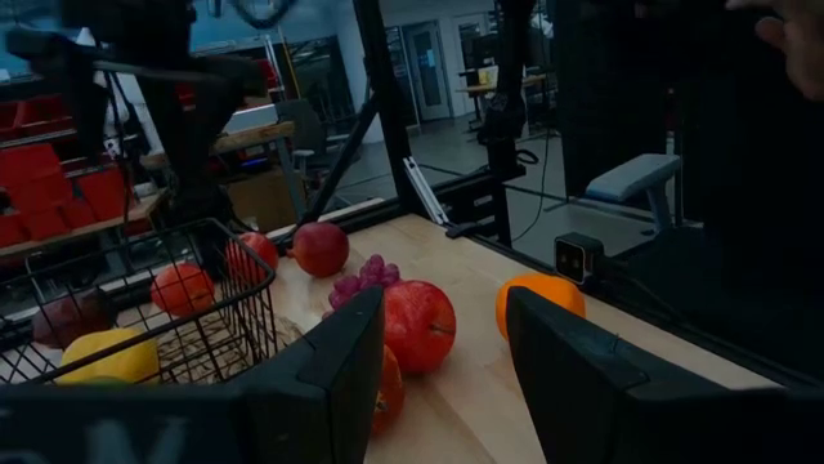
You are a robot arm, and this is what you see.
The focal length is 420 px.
Q1. How far does the camera sit from the fruit at [419, 337]?
A1. About 0.354 m from the camera.

Q2. What does the red pomegranate at [182, 285] measure across?
A2. Around 0.084 m, I'd say.

Q3. Roughly how far is the red pomegranate at [182, 285] from the fruit at [419, 337] in the actual scene?
A3. I get 0.383 m.

